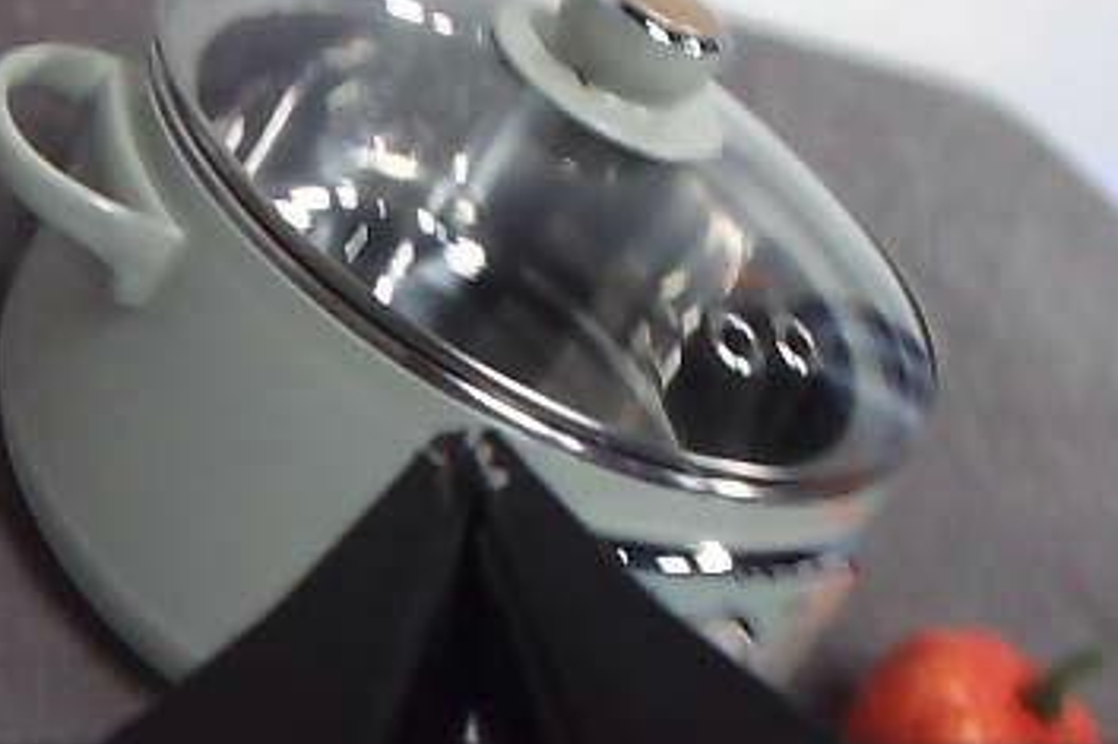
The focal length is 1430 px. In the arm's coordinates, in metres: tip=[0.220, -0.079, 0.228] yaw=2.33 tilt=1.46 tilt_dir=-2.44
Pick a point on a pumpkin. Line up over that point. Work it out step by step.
Pumpkin: at (967, 688)
Going straight down, the gripper lands: below the image
Offset right in the image ≈ 0.253 m
Offset up in the image ≈ 0.219 m
Image right, in the arm's axes = (cos(yaw), sin(yaw)) = (cos(2.33), sin(2.33)) = (-0.688, 0.725)
Image up, in the arm's axes = (-sin(yaw), cos(yaw)) = (-0.725, -0.688)
Move = offset right × image right + offset up × image up = 0.253 × (-0.688, 0.725) + 0.219 × (-0.725, -0.688) = (-0.333, 0.033) m
New position = tip + move = (0.220, -0.079) + (-0.333, 0.033) = (-0.113, -0.046) m
Length of the move = √((-0.333)² + 0.033²) = 0.335 m
Already lined up (within 0.02 m)? 0.335 ≥ 0.02, so no
